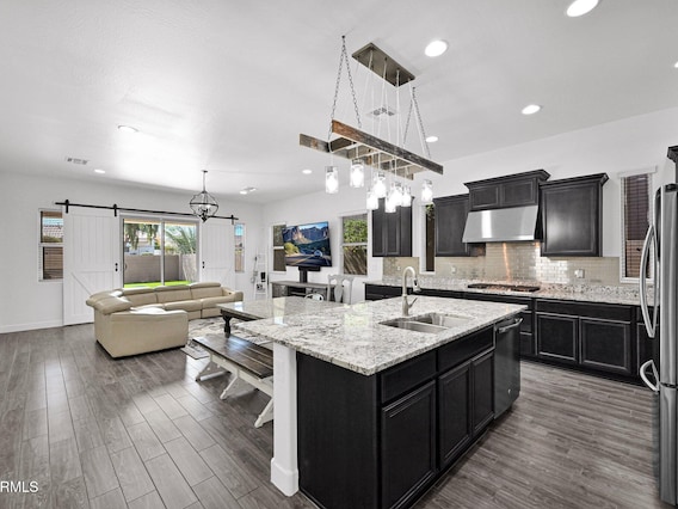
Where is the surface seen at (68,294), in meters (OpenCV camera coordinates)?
(-5.20, 0.77, 6.32)

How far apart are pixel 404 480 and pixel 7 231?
7657 millimetres

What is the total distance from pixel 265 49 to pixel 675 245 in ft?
9.15

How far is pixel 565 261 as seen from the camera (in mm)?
4229

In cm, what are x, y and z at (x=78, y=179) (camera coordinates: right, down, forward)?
(-509, -146, 640)

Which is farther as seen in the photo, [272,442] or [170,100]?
[170,100]

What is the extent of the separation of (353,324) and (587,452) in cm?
179

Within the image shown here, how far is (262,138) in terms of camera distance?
428 cm

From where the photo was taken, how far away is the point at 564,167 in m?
4.22

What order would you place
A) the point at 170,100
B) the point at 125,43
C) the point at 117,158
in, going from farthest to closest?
the point at 117,158 > the point at 170,100 > the point at 125,43

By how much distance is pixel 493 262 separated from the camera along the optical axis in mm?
4865

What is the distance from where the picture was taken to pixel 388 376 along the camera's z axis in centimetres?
156

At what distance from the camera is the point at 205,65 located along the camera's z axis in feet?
8.58

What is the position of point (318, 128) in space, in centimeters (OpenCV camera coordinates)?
(-25, -149, 393)

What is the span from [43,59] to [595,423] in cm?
513

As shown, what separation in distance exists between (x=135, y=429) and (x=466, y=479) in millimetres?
2395

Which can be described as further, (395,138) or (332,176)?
(395,138)

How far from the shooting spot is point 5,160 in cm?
511

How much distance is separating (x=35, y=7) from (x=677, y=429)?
4309 mm

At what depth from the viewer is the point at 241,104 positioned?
10.9 feet

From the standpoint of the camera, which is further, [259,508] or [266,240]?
[266,240]

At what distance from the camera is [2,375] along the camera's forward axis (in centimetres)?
366

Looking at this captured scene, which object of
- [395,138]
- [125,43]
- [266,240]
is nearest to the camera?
[125,43]
